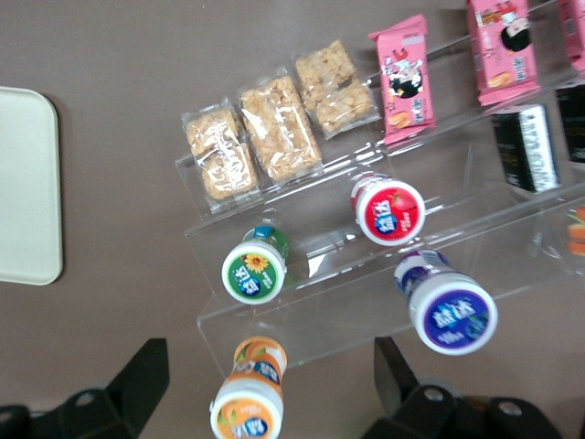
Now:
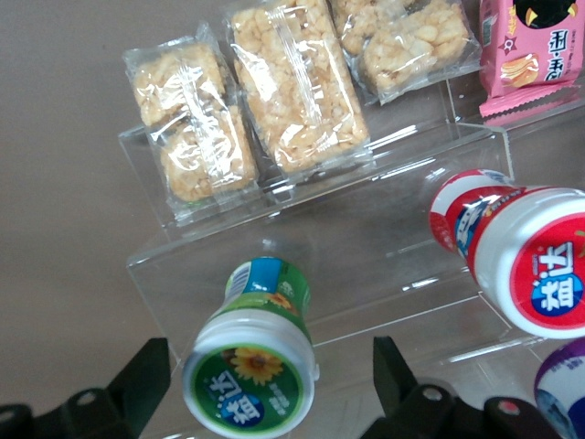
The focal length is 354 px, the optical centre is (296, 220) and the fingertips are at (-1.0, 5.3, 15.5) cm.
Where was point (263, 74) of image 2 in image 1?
[259, 125]
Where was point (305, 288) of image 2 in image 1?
[285, 241]
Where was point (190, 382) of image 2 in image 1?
[226, 272]
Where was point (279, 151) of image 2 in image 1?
[270, 168]
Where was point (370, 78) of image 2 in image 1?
[320, 125]
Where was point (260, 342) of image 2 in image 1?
[257, 251]
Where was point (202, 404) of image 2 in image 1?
[231, 284]
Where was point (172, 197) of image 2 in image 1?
[209, 196]
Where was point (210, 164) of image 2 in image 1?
[231, 176]
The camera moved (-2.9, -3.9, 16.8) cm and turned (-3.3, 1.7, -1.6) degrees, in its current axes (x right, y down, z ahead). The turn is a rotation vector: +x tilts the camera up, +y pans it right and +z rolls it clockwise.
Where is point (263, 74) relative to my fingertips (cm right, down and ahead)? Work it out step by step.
Match in image 1: (259, 125)
Lens distortion: small
Without the rotation = (259, 125) rotated by (3.3, -1.7, 1.6) degrees = (251, 101)
Parallax in y = 101 - 74 = 27 px
Pixels from centre = 101 - 220 = -119 px
Depth = (focal length · move down - pixels from centre · move ahead) / parallax = (354 · (-3.9) - (-119) · 16.8) / 27 = (-1380.6 - (-1999.2)) / 27 = 618.6 / 27 = 22.9 cm
Right of the camera = (x - centre x) · depth / focal length = (263 - 296) · 22.9 / 354 = -2.1 cm
Down from the camera = (y - centre y) · depth / focal length = (74 - 220) · 22.9 / 354 = -9.4 cm
From the fingertips = (right, down, depth) - fingertips = (-2.1, -9.4, 22.9) - (-1.0, 5.3, 15.5) = (-1.1, -14.7, 7.4) cm
Between the fingers? no
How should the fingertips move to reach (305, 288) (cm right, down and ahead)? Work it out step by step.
Match in image 1: (285, 241)
Lens distortion: small
Without the rotation = (285, 241) rotated by (3.3, -1.7, 1.6) degrees = (274, 220)
Parallax in y = 220 - 288 = -68 px
Pixels from centre = 220 - 220 = 0 px
Depth = (focal length · move down - pixels from centre · move ahead) / parallax = (354 · (-3.9) - 0 · 16.8) / (-68) = (-1380.6 - 0) / (-68) = -1380.6 / (-68) = 20.3 cm
Right of the camera = (x - centre x) · depth / focal length = (305 - 296) · 20.3 / 354 = 0.5 cm
Down from the camera = (y - centre y) · depth / focal length = (288 - 220) · 20.3 / 354 = 3.9 cm
From the fingertips = (right, down, depth) - fingertips = (0.5, 3.9, 20.3) - (-1.0, 5.3, 15.5) = (1.5, -1.4, 4.8) cm
Between the fingers? no
